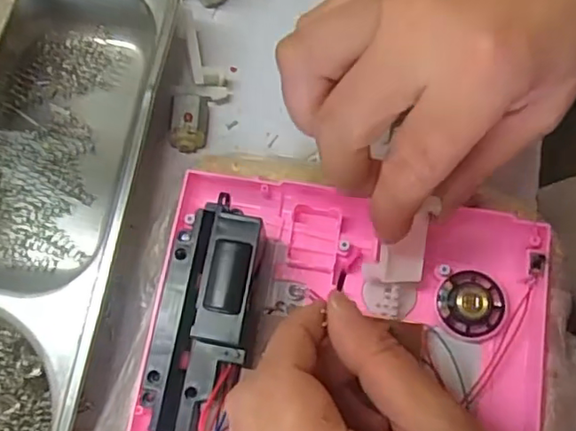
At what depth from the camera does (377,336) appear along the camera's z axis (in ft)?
0.655

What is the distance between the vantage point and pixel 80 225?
11.59 inches

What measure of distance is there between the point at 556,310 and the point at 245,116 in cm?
18.1

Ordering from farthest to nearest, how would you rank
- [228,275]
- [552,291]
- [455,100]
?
[552,291]
[228,275]
[455,100]

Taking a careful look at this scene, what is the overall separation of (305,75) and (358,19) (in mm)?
25

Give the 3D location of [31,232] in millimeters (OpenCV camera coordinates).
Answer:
(-128, 9, 292)

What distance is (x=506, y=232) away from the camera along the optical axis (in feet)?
0.858

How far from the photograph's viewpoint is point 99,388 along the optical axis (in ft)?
0.929

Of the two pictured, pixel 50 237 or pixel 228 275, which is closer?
pixel 228 275

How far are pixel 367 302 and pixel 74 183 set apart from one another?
0.161 m

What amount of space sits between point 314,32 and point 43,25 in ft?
0.623

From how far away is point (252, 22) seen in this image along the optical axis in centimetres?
33.6

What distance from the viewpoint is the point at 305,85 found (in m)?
0.199

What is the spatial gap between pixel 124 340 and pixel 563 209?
12.00 inches

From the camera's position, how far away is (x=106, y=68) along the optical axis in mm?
317

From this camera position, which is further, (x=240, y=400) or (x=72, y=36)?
(x=72, y=36)

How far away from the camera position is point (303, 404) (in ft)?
0.567

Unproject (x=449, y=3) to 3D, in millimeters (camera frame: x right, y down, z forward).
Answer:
(50, -65, 180)

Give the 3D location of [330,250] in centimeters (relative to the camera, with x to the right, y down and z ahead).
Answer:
(1.9, 1.6, 26.7)

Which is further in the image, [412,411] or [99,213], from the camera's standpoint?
[99,213]

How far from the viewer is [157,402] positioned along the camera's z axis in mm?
229

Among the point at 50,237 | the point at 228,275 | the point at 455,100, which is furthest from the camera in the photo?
the point at 50,237

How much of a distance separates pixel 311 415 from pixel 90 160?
193 millimetres
